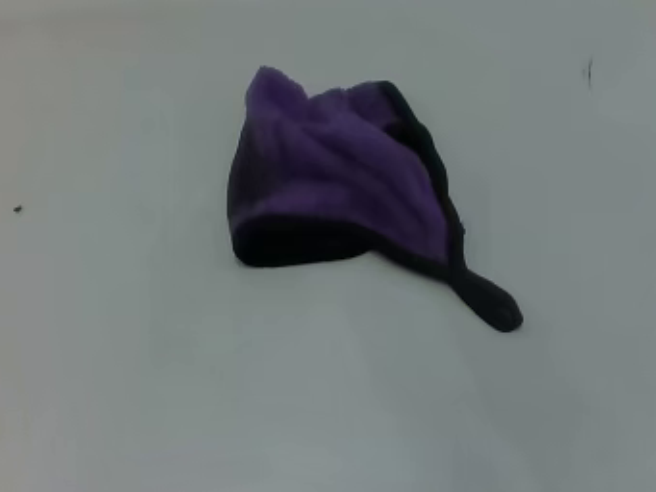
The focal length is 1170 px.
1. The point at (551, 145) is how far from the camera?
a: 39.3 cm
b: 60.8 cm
b
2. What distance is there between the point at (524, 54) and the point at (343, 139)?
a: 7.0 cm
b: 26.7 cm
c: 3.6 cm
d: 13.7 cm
d
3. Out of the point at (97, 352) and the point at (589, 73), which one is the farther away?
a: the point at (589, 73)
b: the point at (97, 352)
a
